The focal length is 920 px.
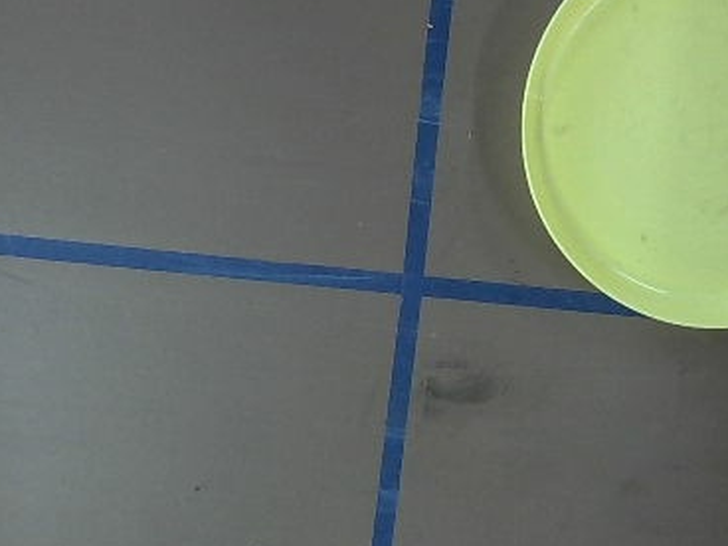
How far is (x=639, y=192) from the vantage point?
42.7 cm

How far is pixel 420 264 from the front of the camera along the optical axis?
1.422 ft

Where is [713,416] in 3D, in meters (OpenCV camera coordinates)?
(0.171, 0.070, 0.445)

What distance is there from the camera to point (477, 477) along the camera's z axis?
1.469ft

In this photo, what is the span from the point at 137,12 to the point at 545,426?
0.895ft

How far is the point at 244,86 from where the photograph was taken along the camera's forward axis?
0.421 m

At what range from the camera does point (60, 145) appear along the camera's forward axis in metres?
0.423

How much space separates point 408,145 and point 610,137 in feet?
0.308

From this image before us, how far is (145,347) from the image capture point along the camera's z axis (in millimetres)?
436

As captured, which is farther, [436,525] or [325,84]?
[436,525]

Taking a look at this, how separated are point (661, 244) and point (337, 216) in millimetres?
154

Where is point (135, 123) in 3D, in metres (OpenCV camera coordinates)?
(-0.105, -0.069, 0.423)

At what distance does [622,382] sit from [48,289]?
27.7 centimetres

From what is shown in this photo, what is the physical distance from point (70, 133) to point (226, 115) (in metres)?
0.072

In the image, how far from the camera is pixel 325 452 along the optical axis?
445 mm

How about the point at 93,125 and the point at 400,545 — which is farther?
the point at 400,545

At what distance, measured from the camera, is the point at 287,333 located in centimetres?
43.7

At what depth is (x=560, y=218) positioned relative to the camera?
1.383 ft

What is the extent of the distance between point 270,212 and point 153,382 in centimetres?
9.9

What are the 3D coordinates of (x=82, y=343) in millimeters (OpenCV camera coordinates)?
(-133, 33, 436)
